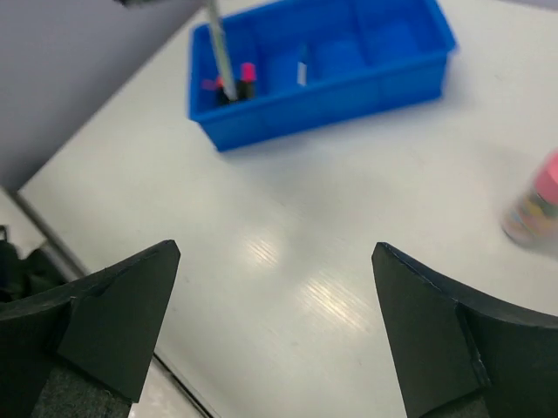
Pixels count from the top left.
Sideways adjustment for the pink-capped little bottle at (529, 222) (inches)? right: 9 inches
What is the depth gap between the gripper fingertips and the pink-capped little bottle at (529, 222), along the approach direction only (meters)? 0.12 meters
